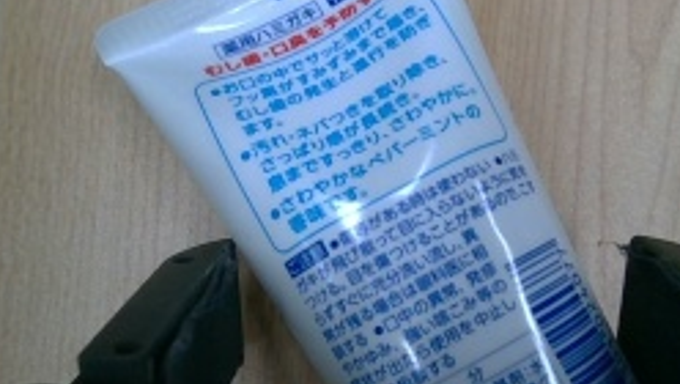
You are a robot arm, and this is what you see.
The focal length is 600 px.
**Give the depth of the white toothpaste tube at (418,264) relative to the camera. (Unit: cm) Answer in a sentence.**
As far as I can tell, the white toothpaste tube at (418,264) is 9.1 centimeters from the camera.

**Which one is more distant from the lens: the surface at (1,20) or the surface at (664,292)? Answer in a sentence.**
Given the surface at (1,20) and the surface at (664,292), the farther one from the lens is the surface at (1,20).

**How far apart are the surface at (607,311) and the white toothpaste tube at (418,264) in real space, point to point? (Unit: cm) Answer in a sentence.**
The 3D distance between the surface at (607,311) and the white toothpaste tube at (418,264) comes to 4.5 centimeters.

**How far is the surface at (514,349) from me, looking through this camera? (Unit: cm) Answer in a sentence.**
As far as I can tell, the surface at (514,349) is 8.9 centimeters from the camera.

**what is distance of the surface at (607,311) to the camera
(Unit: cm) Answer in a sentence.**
The camera sees the surface at (607,311) at a depth of 11.0 centimeters.

